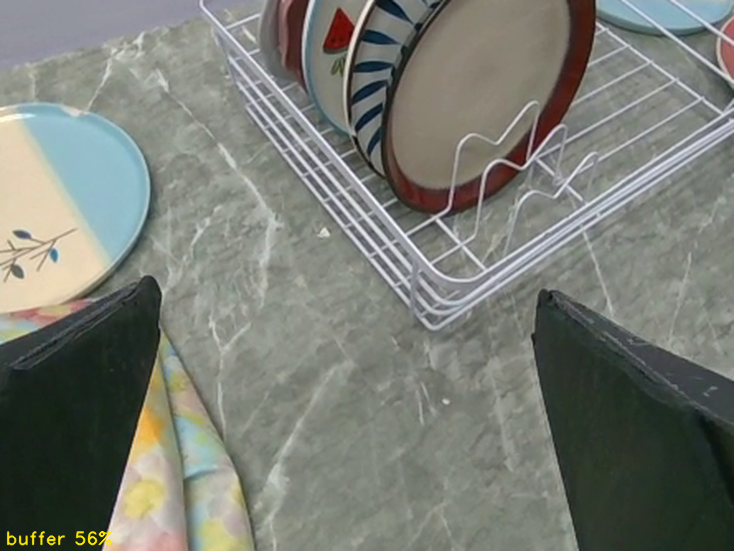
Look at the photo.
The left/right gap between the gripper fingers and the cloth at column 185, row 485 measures 10.3 cm left.
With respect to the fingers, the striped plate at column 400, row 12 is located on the right.
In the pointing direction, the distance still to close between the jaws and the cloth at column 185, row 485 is 3.7 cm.
